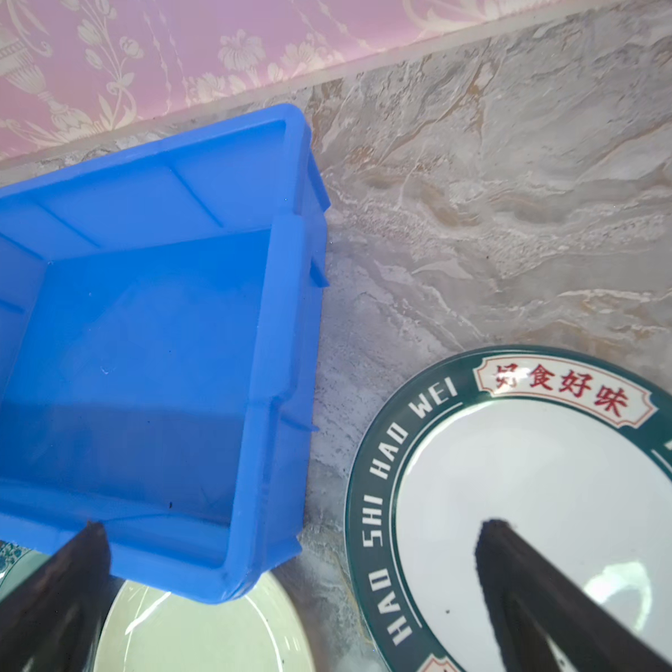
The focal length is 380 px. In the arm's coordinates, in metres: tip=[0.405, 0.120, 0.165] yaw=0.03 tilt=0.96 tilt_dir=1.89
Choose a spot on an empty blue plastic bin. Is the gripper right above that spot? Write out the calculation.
Empty blue plastic bin: at (283, 349)
Going straight down, the gripper lands at: (382, 527)
Gap right in the image: about -0.021 m
Gap up in the image: about 0.070 m
Image right, in the arm's axes = (cos(yaw), sin(yaw)) = (cos(0.03), sin(0.03)) = (1.000, 0.030)
Image up, in the arm's axes = (-sin(yaw), cos(yaw)) = (-0.030, 1.000)
Move = gap right * image right + gap up * image up = -0.021 * (1.000, 0.030) + 0.070 * (-0.030, 1.000) = (-0.023, 0.069) m
New position = tip + move = (0.405, 0.120) + (-0.023, 0.069) = (0.382, 0.189) m
Distance to move = sqrt((-0.023)^2 + 0.069^2) = 0.073 m
Lined up (within 0.02 m)? 0.073 >= 0.02, so no
